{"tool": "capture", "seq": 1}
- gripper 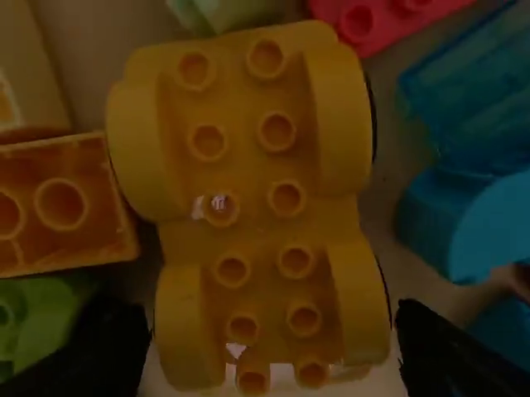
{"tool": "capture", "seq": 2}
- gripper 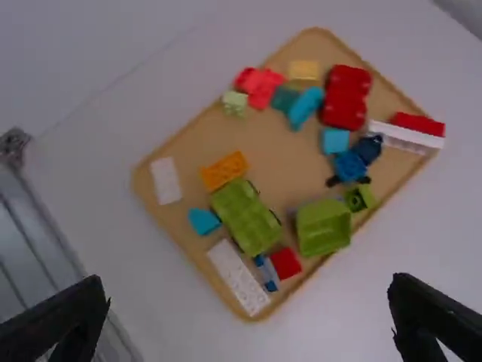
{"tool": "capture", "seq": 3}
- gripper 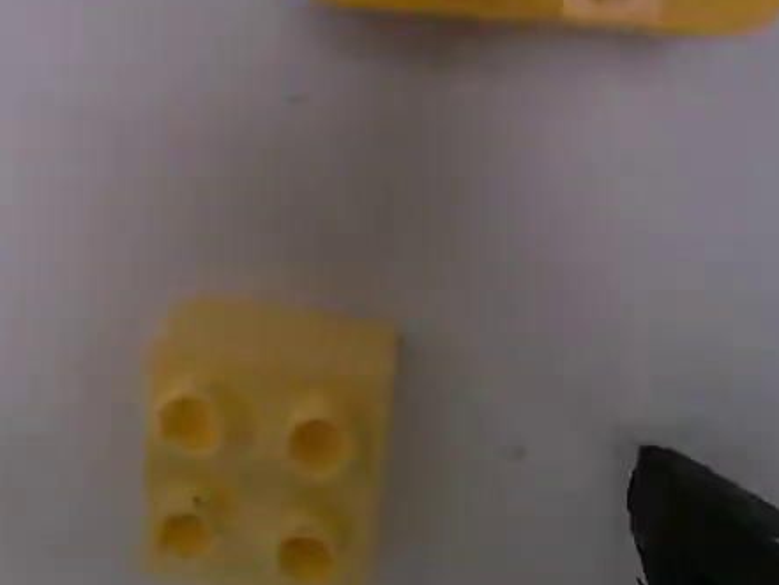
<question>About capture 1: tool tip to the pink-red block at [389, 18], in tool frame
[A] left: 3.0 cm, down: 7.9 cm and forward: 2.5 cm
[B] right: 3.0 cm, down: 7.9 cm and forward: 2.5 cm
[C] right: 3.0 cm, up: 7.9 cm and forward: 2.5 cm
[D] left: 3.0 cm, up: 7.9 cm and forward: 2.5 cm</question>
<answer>C</answer>
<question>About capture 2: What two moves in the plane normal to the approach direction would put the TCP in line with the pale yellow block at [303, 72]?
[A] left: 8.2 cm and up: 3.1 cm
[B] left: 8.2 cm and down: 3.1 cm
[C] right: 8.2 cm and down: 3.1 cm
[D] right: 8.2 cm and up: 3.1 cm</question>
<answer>D</answer>
